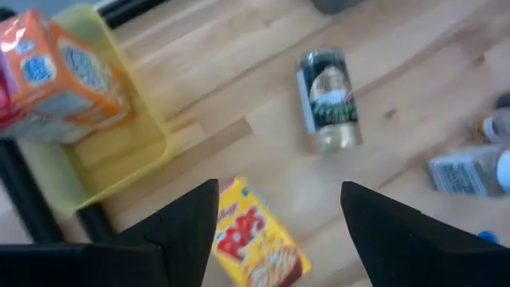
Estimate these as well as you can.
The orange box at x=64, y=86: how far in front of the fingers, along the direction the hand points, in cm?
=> ~10.6 centimetres.
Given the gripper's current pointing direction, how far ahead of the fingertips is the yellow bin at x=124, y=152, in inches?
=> ~7.7 inches.
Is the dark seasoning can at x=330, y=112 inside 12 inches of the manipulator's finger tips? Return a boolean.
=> True
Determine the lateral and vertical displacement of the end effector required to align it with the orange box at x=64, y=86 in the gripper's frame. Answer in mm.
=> Left 161 millimetres, up 31 millimetres.
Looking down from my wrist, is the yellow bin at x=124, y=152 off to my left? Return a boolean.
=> True
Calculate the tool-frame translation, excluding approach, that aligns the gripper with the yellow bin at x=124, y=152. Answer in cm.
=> Left 17.3 centimetres, down 5.9 centimetres.
